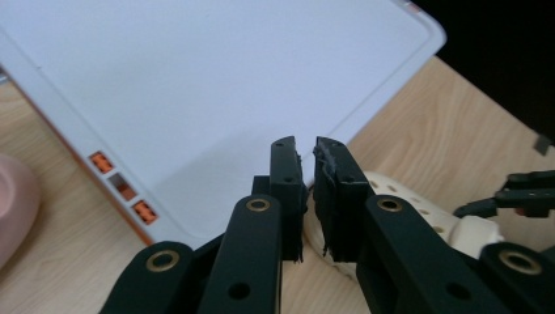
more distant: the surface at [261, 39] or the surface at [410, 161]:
The surface at [410, 161]
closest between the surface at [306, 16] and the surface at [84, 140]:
The surface at [84, 140]
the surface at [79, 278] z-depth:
0.230 m
